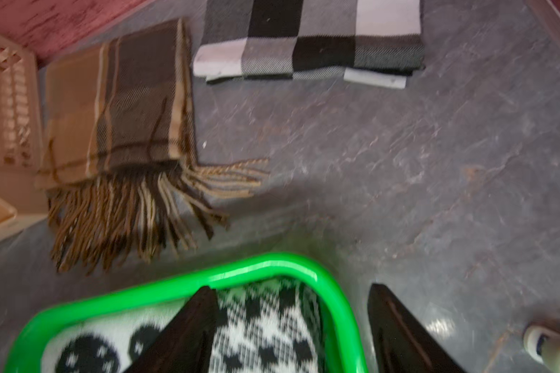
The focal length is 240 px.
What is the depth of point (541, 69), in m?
0.277
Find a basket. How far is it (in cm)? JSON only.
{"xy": [346, 366], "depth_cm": 18.7}
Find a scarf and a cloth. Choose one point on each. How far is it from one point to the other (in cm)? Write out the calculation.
Scarf: at (120, 165), depth ≈ 34.8 cm
Cloth: at (306, 14), depth ≈ 33.1 cm
Offset in the image plane ≈ 33.0 cm
Depth offset = 34.8 - 33.1 = 1.7 cm
Total distance = √(offset in the image plane² + depth offset²) = √(33.0² + 1.7²) = 33.0 cm
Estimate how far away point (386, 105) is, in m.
0.310
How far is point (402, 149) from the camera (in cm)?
29.7
